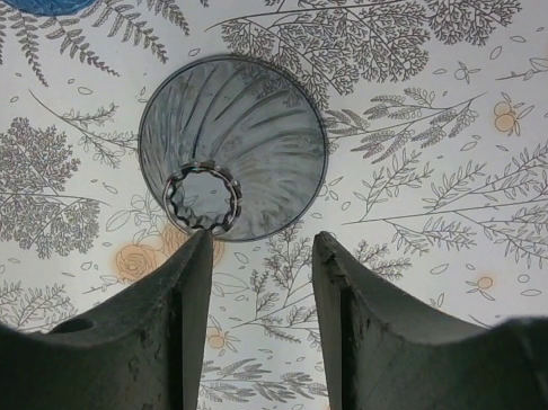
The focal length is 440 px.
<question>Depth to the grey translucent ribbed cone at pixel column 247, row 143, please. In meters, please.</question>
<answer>0.251 m.</answer>
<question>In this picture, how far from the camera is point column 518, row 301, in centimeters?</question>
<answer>27.3 cm.</answer>
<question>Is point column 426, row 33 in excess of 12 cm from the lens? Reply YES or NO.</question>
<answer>YES.</answer>
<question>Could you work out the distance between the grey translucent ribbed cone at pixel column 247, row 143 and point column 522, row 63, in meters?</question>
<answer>0.152 m.</answer>
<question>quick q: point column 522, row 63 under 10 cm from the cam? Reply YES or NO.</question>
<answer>NO.</answer>
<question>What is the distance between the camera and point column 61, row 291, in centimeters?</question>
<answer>29.2 cm.</answer>
